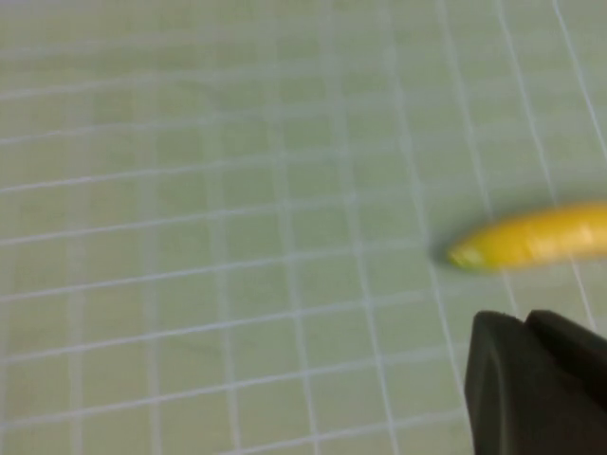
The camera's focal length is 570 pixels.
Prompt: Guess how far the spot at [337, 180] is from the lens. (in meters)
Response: 0.367

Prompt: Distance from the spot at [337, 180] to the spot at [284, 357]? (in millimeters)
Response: 117

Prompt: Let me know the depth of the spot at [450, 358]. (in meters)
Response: 0.327

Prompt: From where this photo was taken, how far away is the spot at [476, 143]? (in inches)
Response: 14.5

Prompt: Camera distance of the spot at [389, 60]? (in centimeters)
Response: 39.1

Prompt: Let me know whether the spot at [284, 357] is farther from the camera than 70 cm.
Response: no

